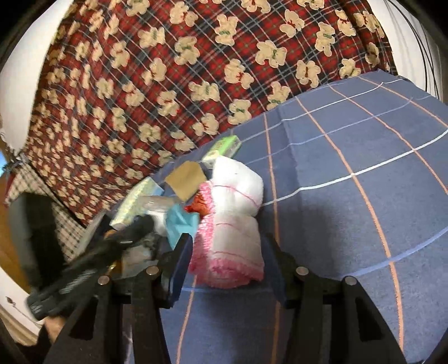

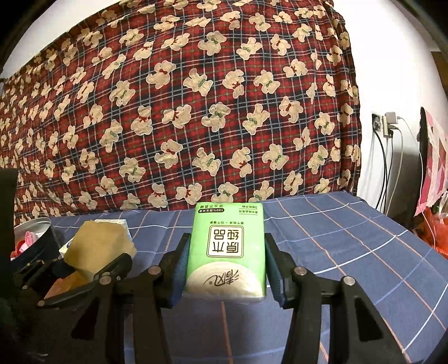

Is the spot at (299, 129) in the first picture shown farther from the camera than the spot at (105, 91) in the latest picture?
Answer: Nope.
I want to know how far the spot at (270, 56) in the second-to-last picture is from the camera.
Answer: 0.285 m.
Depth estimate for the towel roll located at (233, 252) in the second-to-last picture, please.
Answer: 0.103 m.
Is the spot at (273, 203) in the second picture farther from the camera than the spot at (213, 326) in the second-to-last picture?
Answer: Yep.
